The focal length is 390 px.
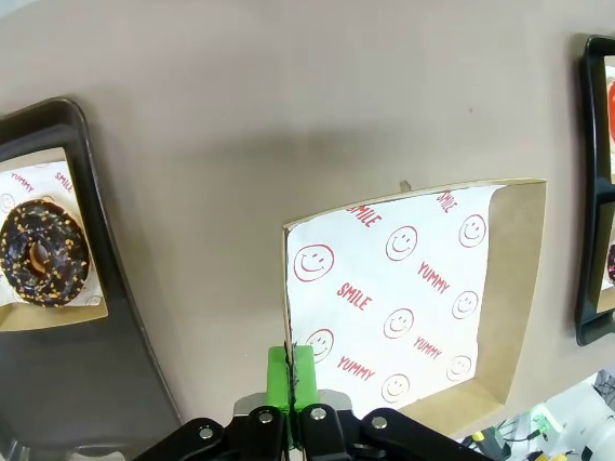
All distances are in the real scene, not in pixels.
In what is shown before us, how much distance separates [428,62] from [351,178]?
129 millimetres

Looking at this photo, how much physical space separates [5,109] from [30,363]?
25.8cm

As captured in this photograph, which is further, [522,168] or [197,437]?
[522,168]

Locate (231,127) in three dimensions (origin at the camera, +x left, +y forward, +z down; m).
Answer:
(0.062, 0.310, -0.085)

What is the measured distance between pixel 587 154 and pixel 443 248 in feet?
1.083

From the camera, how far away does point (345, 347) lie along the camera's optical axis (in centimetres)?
16.8

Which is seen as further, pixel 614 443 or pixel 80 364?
pixel 614 443

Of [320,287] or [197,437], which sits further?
[320,287]

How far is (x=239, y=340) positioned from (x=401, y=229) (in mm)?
246

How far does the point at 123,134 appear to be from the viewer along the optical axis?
0.965 feet

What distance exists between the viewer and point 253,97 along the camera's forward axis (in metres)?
0.306

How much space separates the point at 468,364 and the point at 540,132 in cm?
28.1

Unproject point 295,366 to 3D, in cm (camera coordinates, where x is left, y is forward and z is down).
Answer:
(0.4, 12.9, 4.6)

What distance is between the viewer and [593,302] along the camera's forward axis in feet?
1.308

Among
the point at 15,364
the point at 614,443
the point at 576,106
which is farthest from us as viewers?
the point at 614,443

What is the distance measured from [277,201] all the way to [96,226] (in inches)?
6.04

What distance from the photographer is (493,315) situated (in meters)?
0.196

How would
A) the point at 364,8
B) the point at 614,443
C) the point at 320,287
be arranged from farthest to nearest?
1. the point at 614,443
2. the point at 364,8
3. the point at 320,287

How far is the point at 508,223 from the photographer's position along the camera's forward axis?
18.2 cm

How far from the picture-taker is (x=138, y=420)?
36.4cm

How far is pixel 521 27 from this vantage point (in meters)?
0.324

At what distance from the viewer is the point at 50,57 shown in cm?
26.3

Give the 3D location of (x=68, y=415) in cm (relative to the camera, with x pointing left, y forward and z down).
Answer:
(26.9, 34.9, 20.5)
